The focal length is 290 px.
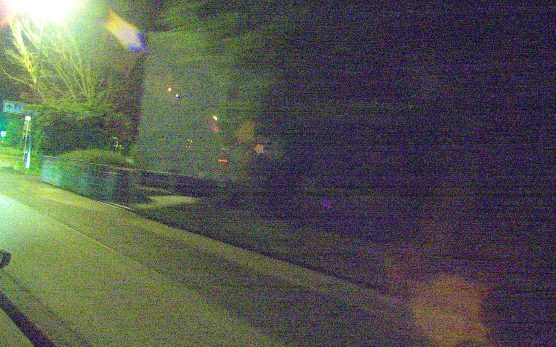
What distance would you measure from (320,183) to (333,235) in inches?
127

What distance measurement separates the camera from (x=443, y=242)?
220 inches

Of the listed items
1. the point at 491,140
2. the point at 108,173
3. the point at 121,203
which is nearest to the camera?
the point at 491,140

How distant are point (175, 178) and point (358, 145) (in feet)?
26.8

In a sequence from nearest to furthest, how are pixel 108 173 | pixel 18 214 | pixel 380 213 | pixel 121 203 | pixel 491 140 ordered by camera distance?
pixel 491 140, pixel 18 214, pixel 121 203, pixel 108 173, pixel 380 213

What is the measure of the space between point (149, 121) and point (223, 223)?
372 inches

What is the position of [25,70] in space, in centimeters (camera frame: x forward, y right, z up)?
(1776, -1579, 666)

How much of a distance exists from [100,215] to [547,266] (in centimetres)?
973

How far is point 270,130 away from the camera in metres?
5.82

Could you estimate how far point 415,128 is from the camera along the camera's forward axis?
719cm

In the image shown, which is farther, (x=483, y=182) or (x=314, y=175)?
(x=314, y=175)

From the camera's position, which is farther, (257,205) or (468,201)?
(257,205)

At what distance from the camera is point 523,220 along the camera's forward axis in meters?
12.1

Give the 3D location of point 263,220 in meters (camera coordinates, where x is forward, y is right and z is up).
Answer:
(7.10, -0.40, -0.94)

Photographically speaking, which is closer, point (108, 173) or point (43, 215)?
point (43, 215)

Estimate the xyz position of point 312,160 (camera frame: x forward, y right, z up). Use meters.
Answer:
(12.22, 1.43, 0.84)

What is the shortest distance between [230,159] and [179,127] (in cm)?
291

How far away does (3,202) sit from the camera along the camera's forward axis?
6875mm

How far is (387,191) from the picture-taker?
38.2 feet

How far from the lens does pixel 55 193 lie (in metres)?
9.18

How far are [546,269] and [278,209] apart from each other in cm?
618

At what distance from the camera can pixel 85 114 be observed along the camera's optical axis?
54.9ft

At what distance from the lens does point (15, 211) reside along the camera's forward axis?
608 centimetres
